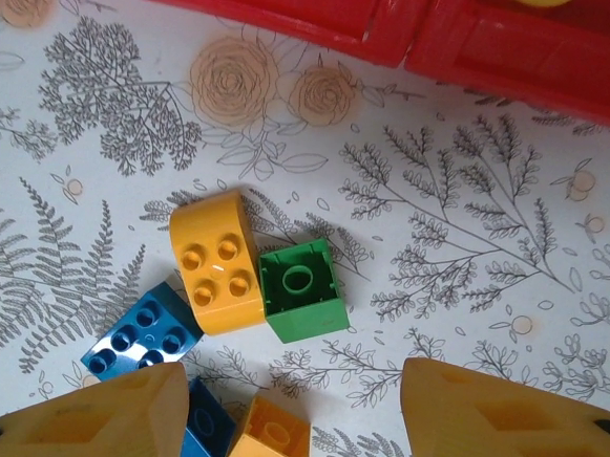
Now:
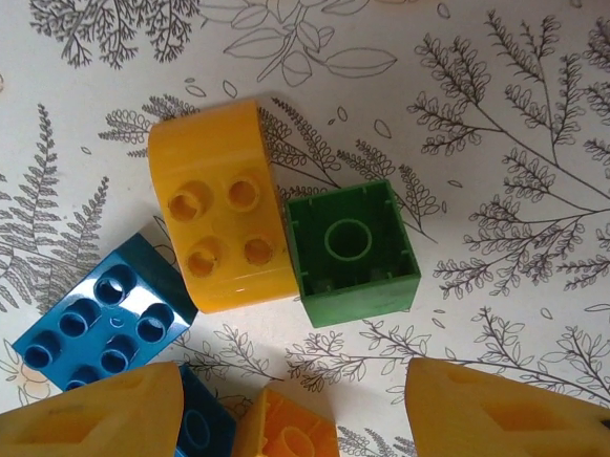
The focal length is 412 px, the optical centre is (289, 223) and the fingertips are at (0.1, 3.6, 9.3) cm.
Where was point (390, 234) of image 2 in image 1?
[326, 274]
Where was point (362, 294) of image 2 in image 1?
[303, 312]
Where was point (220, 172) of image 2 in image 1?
[213, 238]
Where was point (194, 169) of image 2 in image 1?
[197, 236]
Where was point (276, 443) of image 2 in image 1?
[259, 430]
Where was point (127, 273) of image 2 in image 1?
[156, 306]
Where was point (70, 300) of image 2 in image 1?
[119, 326]
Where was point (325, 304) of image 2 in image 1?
[281, 321]
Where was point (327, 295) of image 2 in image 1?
[280, 313]
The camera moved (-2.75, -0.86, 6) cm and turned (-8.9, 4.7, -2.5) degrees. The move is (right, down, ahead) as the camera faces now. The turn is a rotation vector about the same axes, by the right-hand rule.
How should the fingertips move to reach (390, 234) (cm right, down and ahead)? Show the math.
In image 1: (326, 274)
Lens distortion: small
Without the rotation = (326, 274) rotated by (8.9, -4.7, 2.5) degrees = (291, 210)
Shift in x = 291 - 390 = -99 px
Pixels from centre = 291 - 289 = 2 px
Depth = (focal length × move right - pixels from centre × move ahead) / shift = (412 × (-2.75) - 2 × 6) / (-99) = (-1133 - 12) / (-99) = -1145 / (-99) = 11.6 cm
Right of the camera = (x - centre x) × depth / focal length = (390 - 289) × 11.6 / 412 = 2.8 cm
Down from the camera = (y - centre y) × depth / focal length = (234 - 223) × 11.6 / 412 = 0.3 cm
Offset = (right, down, depth) - fingertips = (2.8, 0.3, 11.6) - (0.1, 3.6, 9.3) = (2.7, -3.3, 2.3) cm
Between the fingers? no
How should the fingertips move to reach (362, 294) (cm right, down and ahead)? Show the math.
In image 1: (303, 312)
Lens distortion: small
Without the rotation = (303, 312) rotated by (8.9, -4.7, 2.5) degrees = (267, 246)
Shift in x = 267 - 362 = -95 px
Pixels from centre = 267 - 289 = -22 px
Depth = (focal length × move right - pixels from centre × move ahead) / shift = (412 × (-2.75) - (-22) × 6) / (-95) = (-1133 - (-132)) / (-95) = -1001 / (-95) = 10.5 cm
Right of the camera = (x - centre x) × depth / focal length = (362 - 289) × 10.5 / 412 = 1.9 cm
Down from the camera = (y - centre y) × depth / focal length = (294 - 223) × 10.5 / 412 = 1.8 cm
Offset = (right, down, depth) - fingertips = (1.9, 1.8, 10.5) - (0.1, 3.6, 9.3) = (1.8, -1.8, 1.2) cm
Between the fingers? no
